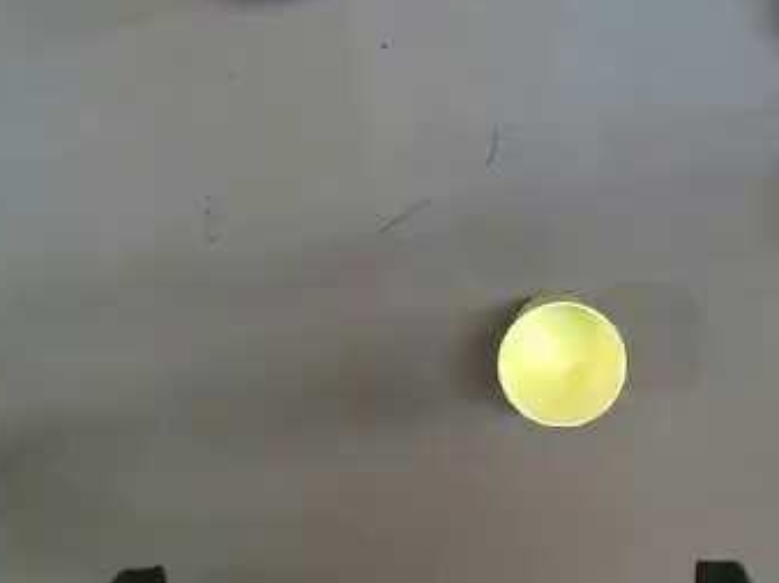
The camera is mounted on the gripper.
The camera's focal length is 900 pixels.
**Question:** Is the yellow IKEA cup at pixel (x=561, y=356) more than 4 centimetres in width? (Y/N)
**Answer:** Y

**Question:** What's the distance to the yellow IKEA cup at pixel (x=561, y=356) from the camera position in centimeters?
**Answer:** 54.0 centimetres

